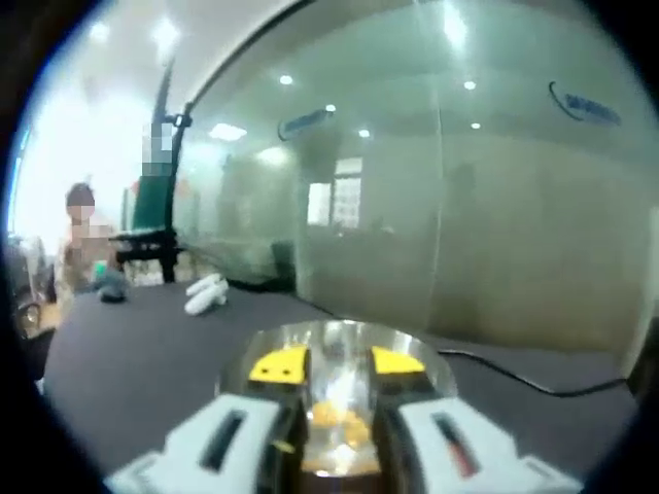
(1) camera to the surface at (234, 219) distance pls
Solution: 91.3 cm
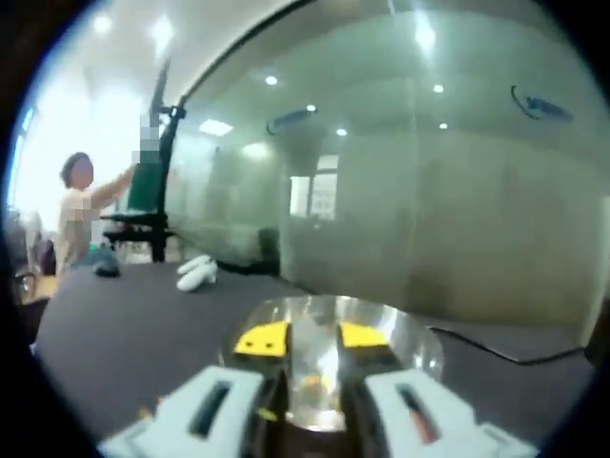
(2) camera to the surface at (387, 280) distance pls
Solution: 45.8 cm
